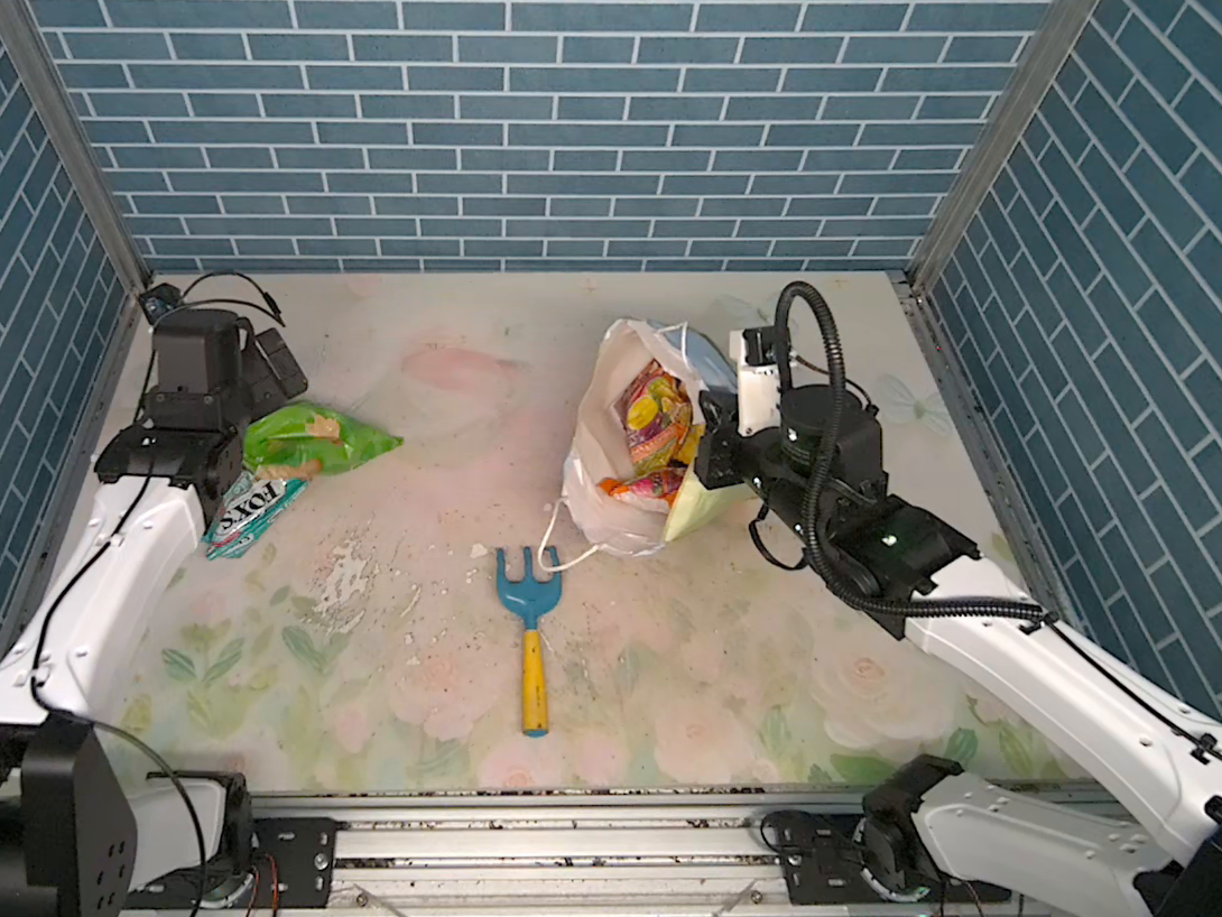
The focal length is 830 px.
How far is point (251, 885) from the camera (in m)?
0.734
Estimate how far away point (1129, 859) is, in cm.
49.3
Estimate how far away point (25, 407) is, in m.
0.995
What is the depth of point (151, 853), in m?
0.547
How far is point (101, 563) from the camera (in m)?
0.500
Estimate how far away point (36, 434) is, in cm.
101.9
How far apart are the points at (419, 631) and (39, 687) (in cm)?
50.8
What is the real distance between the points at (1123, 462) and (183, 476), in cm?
93.4
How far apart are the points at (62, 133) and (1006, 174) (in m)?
1.236
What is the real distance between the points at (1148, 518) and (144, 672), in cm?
105.4
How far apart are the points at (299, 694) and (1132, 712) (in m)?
0.703
